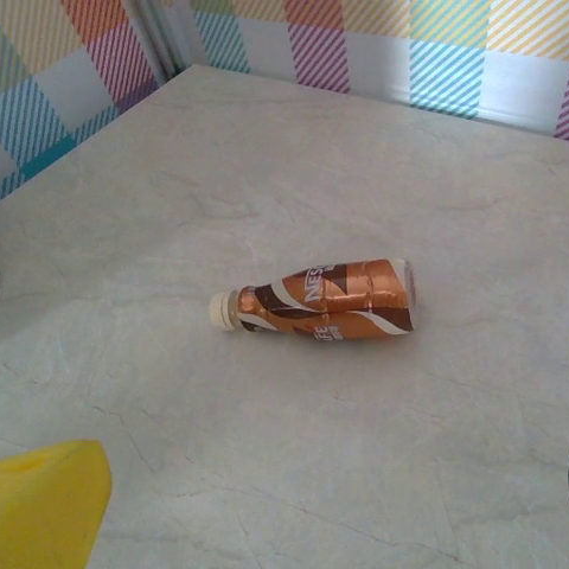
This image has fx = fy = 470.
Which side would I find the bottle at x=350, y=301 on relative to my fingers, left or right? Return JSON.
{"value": "right"}
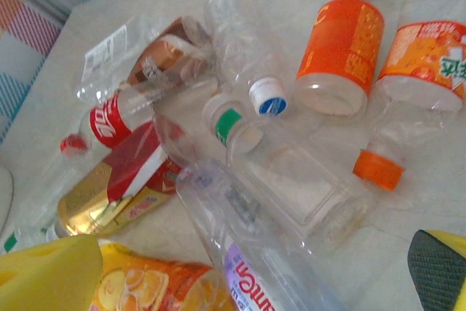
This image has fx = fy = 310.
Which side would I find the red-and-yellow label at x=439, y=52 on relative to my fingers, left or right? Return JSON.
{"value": "right"}
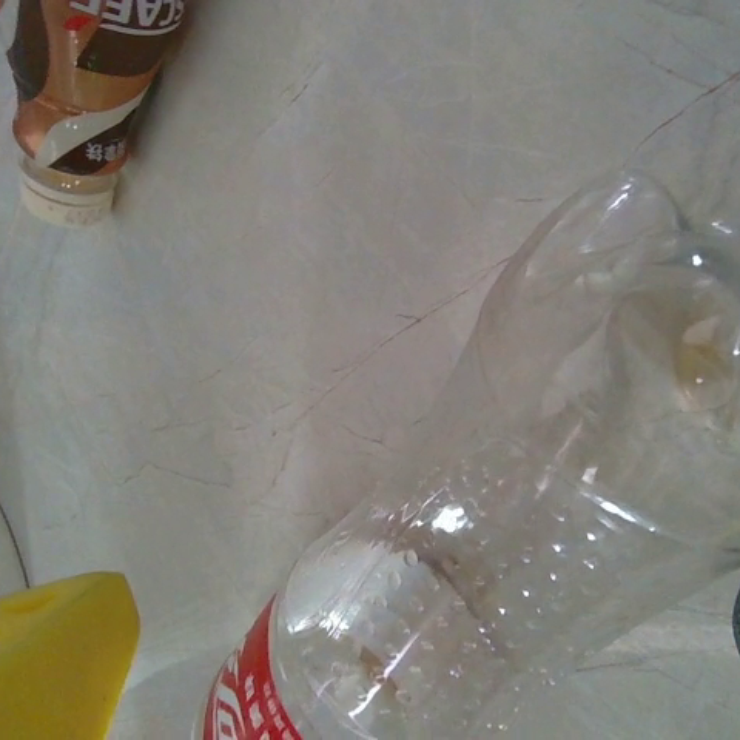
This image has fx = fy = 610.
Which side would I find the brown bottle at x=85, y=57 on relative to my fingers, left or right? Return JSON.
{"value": "left"}
